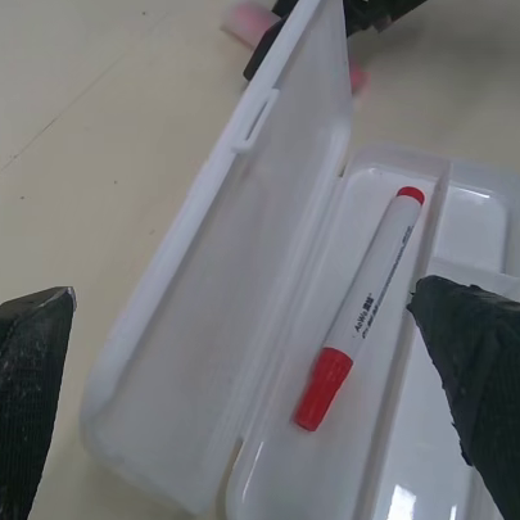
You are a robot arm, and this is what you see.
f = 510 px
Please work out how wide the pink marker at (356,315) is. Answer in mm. 14 millimetres
